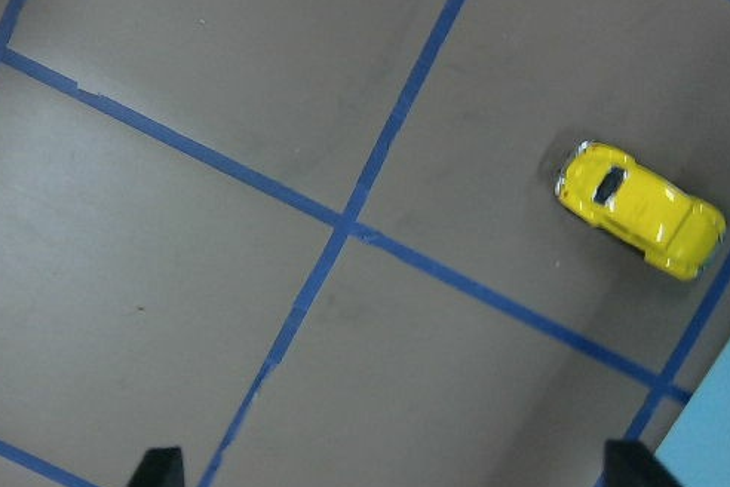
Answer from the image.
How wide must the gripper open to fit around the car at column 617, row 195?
That'd be about 4.5cm.
